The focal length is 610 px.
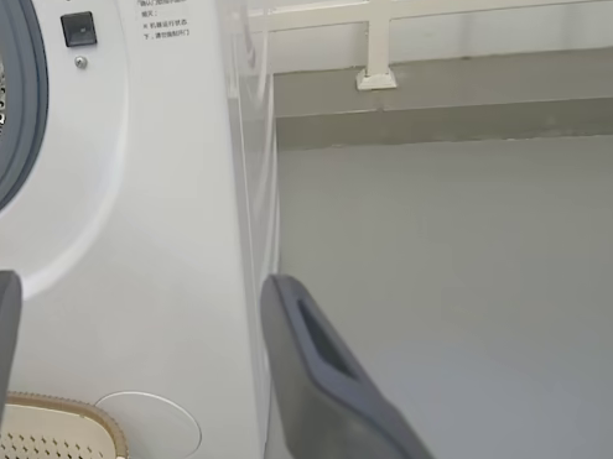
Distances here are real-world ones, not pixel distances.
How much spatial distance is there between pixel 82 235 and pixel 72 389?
16.6 centimetres

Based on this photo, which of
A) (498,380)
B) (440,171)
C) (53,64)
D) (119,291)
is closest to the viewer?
(53,64)

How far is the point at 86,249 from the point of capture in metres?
0.45

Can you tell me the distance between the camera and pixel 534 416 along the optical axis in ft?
2.25

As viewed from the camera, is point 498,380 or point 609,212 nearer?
point 498,380

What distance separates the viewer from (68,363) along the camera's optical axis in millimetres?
512

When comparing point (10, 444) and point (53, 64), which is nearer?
point (53, 64)

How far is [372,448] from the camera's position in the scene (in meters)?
0.07

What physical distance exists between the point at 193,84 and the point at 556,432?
1.650 ft

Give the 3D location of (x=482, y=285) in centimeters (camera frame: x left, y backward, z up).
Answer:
(-21.1, -86.0, -6.8)

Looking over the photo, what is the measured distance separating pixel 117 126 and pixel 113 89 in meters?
0.03

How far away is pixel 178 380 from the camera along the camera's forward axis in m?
0.52

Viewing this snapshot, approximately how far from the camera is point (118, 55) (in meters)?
0.37

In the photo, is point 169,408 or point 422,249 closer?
point 169,408

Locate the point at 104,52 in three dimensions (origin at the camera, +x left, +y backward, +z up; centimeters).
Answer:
(12.7, -37.1, 11.5)

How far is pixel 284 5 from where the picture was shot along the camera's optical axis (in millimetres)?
1174

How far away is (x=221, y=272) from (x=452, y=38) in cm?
103.8

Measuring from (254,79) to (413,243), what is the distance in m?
0.48

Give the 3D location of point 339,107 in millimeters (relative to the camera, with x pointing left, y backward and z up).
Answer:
(-59, -1169, 226)

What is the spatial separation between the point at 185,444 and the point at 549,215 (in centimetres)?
65.5

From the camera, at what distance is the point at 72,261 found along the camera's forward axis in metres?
0.45

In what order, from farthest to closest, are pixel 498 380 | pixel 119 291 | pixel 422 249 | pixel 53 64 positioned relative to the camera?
pixel 422 249 > pixel 498 380 > pixel 119 291 > pixel 53 64

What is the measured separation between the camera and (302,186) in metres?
1.09
